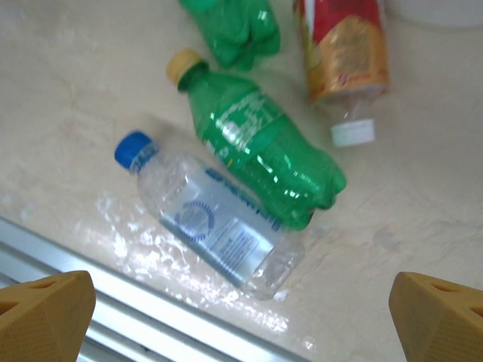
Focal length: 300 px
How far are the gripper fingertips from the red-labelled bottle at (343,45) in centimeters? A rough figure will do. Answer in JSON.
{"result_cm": 17}
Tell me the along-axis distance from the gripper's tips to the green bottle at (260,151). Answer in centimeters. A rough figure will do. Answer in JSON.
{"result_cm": 12}
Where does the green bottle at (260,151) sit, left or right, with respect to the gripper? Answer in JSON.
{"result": "right"}
